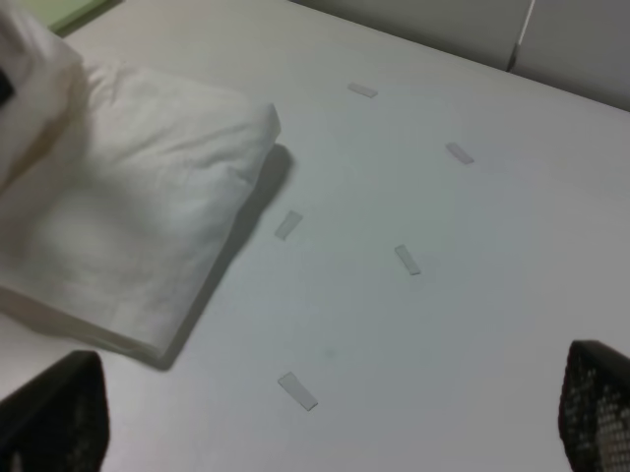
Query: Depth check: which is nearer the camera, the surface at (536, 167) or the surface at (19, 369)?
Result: the surface at (19, 369)
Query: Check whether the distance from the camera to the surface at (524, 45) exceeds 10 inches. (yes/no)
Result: yes
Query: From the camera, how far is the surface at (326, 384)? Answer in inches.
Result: about 14.6 inches
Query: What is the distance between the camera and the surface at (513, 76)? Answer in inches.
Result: about 25.2 inches
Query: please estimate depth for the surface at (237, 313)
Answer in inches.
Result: about 15.6 inches
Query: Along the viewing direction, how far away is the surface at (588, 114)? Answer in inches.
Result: about 23.7 inches
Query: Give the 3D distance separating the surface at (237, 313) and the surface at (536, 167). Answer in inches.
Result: about 12.3 inches
